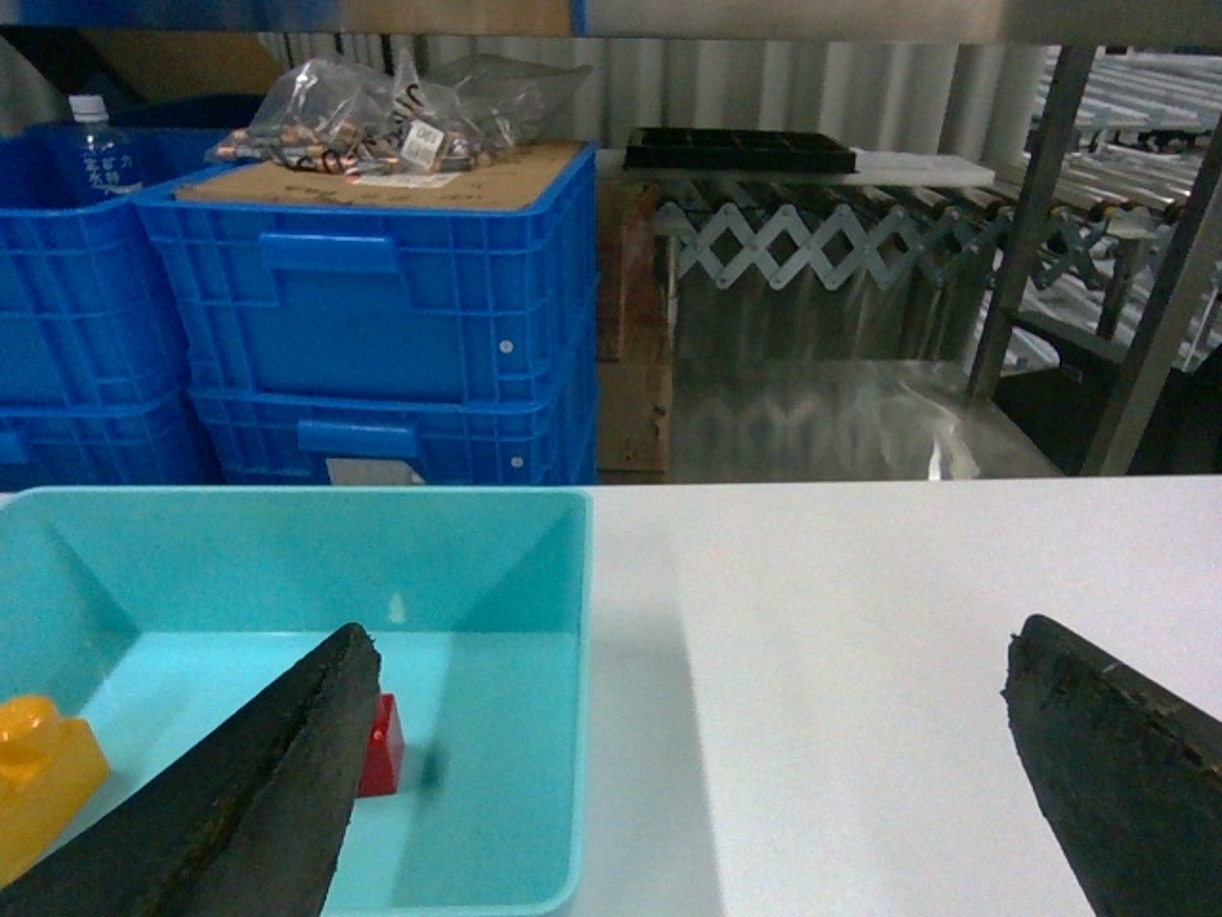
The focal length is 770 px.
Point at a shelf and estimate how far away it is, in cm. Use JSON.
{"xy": [1163, 325], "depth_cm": 96.8}
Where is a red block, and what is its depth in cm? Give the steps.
Location: (384, 747)
Opposite edges: (376, 796), (395, 704)
Size in pixels = sqrt((395 - 376)^2 + (796 - 704)^2) = 94 px
Actual size: about 4.3 cm
Depth = focal length * actual size / size in pixels = 770 * 4.3 / 94 = 35.2 cm
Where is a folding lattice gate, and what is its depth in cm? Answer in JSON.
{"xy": [860, 237], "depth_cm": 148.4}
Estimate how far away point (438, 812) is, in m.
0.364
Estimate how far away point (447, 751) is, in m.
0.393
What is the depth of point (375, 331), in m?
0.621
